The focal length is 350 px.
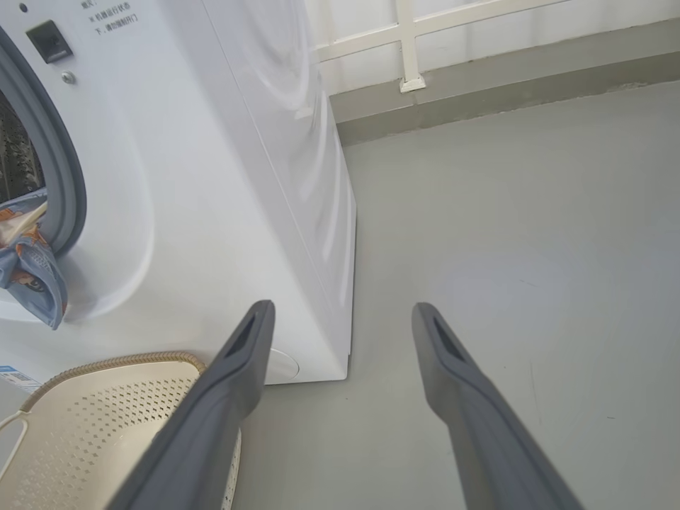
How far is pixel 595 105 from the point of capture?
0.78 meters

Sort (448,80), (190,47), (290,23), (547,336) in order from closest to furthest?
(190,47)
(290,23)
(547,336)
(448,80)

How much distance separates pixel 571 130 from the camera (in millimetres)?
742

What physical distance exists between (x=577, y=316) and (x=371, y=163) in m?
0.55

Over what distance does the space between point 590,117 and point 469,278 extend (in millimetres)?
522

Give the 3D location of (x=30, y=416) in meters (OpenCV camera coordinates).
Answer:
(-0.382, 0.200, 0.415)

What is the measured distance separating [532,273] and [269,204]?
0.41 metres

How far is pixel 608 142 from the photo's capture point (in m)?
0.68

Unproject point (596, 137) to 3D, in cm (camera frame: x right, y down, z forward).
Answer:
(50.9, -23.4, 70.3)

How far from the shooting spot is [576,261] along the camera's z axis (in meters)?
0.51

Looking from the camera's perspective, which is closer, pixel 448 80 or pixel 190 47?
pixel 190 47

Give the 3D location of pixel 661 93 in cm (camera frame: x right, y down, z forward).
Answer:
(69.5, -34.9, 75.2)

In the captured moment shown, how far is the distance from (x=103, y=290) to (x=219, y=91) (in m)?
0.27

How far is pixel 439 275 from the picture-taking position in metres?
0.55

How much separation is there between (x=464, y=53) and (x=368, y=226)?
0.69 meters

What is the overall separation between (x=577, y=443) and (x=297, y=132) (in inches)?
16.70

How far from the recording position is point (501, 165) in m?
0.72

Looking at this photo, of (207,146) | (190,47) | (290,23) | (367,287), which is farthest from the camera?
(367,287)

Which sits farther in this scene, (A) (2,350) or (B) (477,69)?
(B) (477,69)

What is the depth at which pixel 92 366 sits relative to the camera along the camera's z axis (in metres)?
0.43

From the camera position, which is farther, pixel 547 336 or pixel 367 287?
pixel 367 287

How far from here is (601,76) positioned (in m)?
0.79

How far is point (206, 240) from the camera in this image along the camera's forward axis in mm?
292
